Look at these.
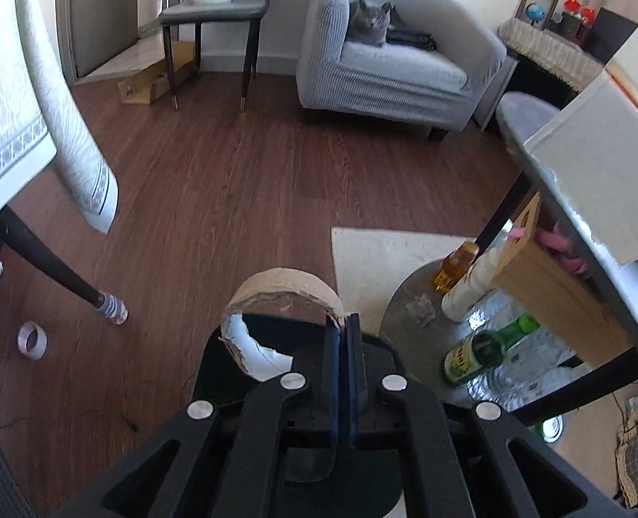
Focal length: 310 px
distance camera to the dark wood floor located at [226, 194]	81.9 centimeters.
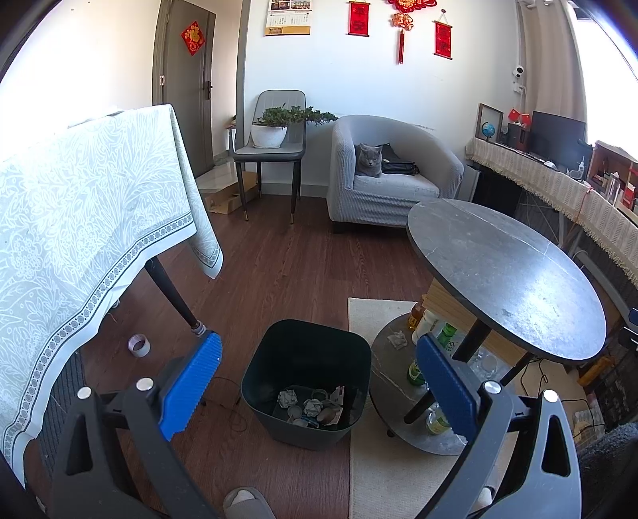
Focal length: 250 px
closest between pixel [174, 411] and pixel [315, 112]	Pixel [174, 411].
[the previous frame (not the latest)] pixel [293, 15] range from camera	112.2 centimeters.
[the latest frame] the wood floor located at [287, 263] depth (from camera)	115.9 centimeters.
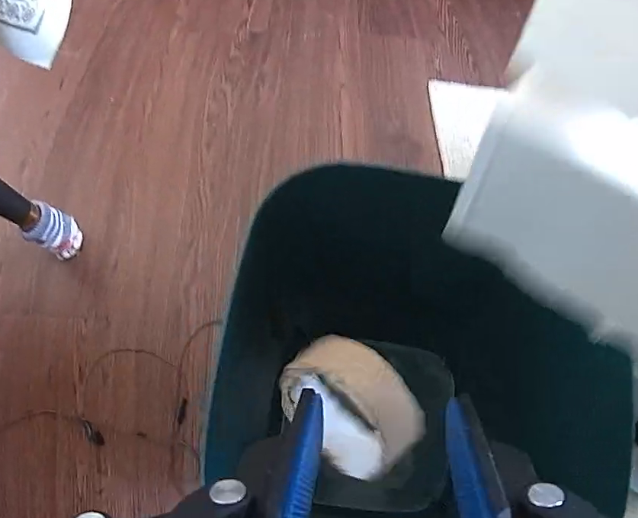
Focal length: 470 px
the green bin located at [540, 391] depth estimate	31.1 centimeters.
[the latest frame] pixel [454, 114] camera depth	65.9 centimeters.
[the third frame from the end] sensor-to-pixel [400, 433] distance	6.5 centimeters.
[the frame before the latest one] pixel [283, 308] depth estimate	92.4 centimeters.
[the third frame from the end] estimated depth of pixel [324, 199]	86.2 centimeters.
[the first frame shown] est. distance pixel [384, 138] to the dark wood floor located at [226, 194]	67.6 centimeters.
